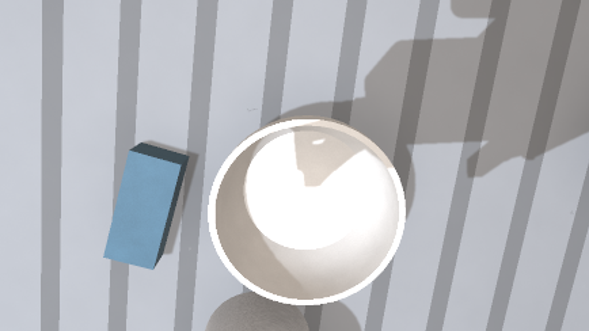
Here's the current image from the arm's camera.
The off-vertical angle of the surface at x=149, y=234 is 90°.
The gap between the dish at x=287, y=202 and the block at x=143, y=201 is 1.0in.
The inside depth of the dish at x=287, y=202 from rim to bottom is 1.8in.
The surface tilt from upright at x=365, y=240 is 20°.
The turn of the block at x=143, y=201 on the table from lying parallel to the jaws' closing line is 70°.
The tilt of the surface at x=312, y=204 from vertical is 90°.
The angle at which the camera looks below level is 75°.
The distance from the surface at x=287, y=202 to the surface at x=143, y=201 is 3.5in.
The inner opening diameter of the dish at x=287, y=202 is 4.1in.
